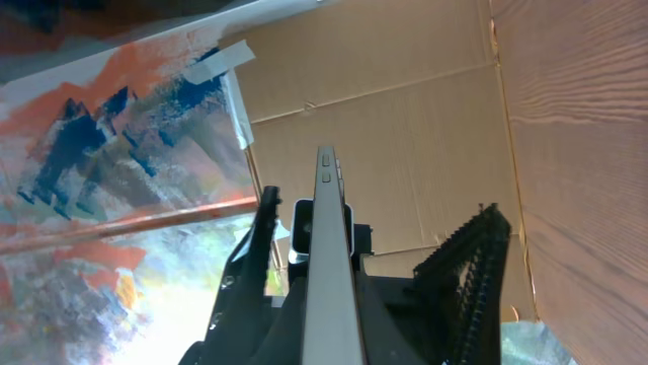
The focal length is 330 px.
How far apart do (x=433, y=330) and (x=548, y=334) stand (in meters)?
0.828

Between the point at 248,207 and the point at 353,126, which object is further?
the point at 248,207

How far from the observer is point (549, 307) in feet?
2.235

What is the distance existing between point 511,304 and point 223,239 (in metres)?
0.751

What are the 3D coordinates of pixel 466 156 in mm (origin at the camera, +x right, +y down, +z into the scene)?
(340, -57, 769)

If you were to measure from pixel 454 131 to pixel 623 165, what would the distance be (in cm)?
39.5

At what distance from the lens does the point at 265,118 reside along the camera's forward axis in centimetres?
83.6

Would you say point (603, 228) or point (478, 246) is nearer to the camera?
point (478, 246)

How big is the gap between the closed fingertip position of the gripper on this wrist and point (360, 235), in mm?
126

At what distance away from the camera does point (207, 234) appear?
91.2 centimetres

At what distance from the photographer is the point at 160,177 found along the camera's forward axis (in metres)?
0.912

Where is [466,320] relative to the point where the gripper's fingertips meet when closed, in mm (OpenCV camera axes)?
(64, 27, 49)

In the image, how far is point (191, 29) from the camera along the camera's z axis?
837mm

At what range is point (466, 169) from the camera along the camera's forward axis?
30.41 inches

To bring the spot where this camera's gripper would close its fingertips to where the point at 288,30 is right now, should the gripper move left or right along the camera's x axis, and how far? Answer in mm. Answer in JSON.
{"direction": "left", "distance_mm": 80}

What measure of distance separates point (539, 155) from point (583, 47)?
238mm

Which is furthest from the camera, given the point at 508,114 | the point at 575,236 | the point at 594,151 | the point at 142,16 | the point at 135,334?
the point at 135,334

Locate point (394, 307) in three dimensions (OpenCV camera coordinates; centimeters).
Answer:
(3.8, 6.6, 17.1)

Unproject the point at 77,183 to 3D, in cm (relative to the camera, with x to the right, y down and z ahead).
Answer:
(-71.8, 0.6, 95.9)

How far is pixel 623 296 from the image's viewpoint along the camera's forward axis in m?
0.431

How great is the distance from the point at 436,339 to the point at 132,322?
3.638ft

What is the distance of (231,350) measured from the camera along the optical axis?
11.2 cm

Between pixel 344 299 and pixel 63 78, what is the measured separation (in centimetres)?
116.7

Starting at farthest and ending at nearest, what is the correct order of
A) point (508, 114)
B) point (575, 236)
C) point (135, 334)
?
1. point (135, 334)
2. point (508, 114)
3. point (575, 236)

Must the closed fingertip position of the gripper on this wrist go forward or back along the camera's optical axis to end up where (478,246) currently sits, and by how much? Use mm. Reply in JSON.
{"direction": "forward", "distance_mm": 48}

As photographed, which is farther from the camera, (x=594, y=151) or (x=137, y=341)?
(x=137, y=341)

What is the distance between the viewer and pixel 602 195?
434 mm
